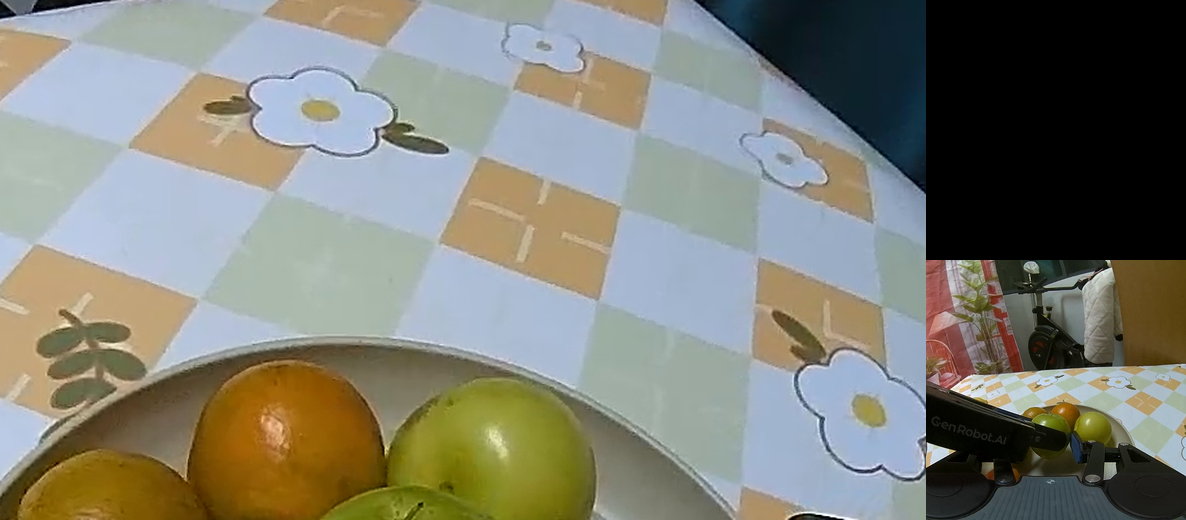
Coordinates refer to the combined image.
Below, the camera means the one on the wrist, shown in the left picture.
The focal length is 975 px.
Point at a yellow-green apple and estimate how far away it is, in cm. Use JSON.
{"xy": [495, 455], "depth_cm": 19.9}
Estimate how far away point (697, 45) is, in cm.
44.8
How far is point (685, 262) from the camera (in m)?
0.33
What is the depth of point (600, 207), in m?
0.34
